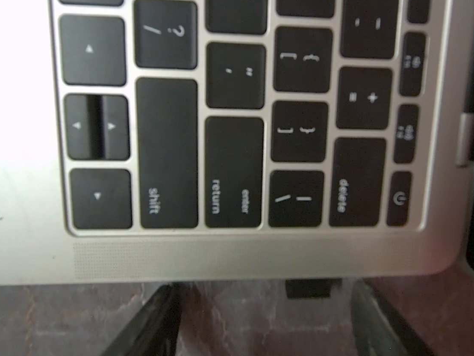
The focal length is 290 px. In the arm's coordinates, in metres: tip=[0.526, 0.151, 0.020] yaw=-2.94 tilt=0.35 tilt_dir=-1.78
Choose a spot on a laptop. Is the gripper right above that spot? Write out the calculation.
Laptop: pixel (181, 83)
Going straight down, the gripper lands at: (262, 289)
Offset right in the picture: about -0.024 m
Offset up in the picture: about 0.066 m
Picture right, in the arm's axes = (cos(yaw), sin(yaw)) = (cos(-2.94), sin(-2.94)) = (-0.980, -0.200)
Picture up, in the arm's axes = (-sin(yaw), cos(yaw)) = (0.200, -0.980)
Move = offset right * picture right + offset up * picture up = -0.024 * (-0.980, -0.200) + 0.066 * (0.200, -0.980) = (0.037, -0.060) m
Target = tip + move = (0.526, 0.151) + (0.037, -0.060) = (0.563, 0.091) m
Distance to move = sqrt(0.037^2 + (-0.060)^2) = 0.070 m
Lined up (within 0.02 m)? 0.070 >= 0.02, so no
